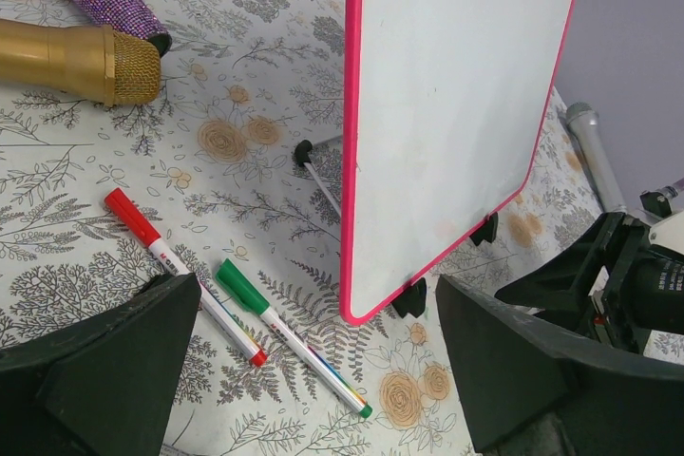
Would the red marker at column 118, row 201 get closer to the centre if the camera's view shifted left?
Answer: Yes.
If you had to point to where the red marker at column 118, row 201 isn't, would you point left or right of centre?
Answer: Right.
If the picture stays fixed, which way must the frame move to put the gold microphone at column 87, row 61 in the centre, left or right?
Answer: Left.
